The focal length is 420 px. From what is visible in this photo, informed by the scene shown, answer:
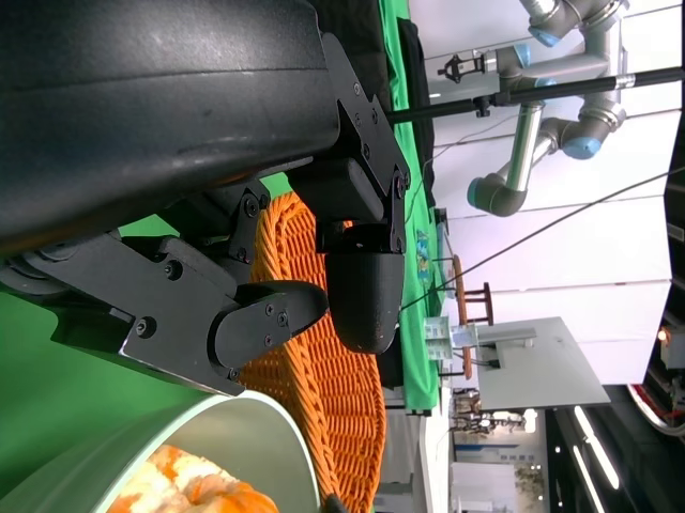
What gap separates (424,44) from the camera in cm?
177.0

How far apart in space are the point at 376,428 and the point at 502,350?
1129 mm

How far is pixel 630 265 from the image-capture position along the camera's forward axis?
1.879m

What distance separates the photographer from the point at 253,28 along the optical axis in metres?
0.074

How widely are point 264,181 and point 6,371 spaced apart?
0.279 metres

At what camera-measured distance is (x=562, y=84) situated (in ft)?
2.356

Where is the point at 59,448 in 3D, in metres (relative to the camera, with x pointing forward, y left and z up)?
(0.191, 0.134, -0.088)

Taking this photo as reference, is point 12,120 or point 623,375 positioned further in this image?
point 623,375

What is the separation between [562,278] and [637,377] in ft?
2.346

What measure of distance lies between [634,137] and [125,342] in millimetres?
2116

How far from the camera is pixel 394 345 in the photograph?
94.2cm

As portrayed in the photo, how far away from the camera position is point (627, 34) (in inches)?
58.72

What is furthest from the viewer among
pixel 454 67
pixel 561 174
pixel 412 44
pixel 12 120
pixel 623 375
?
pixel 623 375

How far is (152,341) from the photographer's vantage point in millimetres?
83

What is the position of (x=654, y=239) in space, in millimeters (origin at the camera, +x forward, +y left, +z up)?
(1831, -1346, 80)

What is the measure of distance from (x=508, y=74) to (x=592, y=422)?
15.332 ft

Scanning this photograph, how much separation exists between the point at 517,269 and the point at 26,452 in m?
2.044

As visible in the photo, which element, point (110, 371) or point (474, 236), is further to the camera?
point (474, 236)

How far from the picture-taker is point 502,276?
6.628 feet

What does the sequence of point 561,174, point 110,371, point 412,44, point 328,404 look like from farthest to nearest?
point 561,174, point 412,44, point 328,404, point 110,371

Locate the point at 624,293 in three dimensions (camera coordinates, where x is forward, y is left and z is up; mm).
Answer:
(1924, -1273, -164)

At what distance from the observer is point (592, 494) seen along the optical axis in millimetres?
4340

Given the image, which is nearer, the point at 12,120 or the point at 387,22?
the point at 12,120
